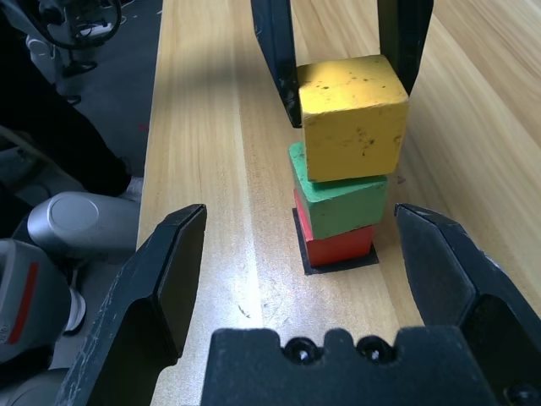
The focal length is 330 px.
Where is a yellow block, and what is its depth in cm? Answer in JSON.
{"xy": [353, 99], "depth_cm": 12.9}
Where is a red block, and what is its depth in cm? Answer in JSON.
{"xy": [352, 244], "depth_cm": 20.2}
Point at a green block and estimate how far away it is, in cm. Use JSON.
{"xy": [339, 206], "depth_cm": 16.8}
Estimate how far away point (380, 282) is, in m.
0.203
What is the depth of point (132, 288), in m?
0.081
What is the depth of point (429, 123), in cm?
26.9
